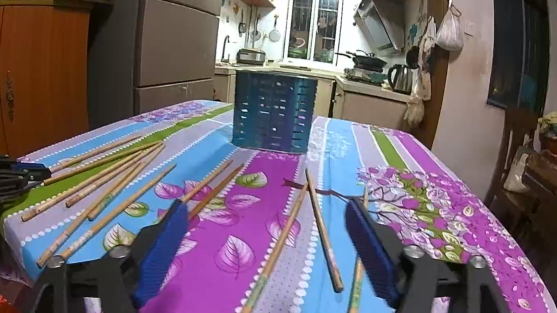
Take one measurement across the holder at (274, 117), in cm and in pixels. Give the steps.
Actual span: about 14.3 cm
Edges: (234, 107), (312, 116)
Span in pixels = sqrt((312 - 234)^2 + (116 - 107)^2) = 79 px
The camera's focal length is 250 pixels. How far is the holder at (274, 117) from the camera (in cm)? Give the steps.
Distance = focal length * actual span / span in pixels = 250 * 14.3 / 79 = 45.3 cm
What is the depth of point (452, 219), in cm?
25.1
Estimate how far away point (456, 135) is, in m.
1.169
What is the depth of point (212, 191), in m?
0.295
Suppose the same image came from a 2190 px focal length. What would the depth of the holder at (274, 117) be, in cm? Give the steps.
Distance = focal length * actual span / span in pixels = 2190 * 14.3 / 79 = 396.4 cm
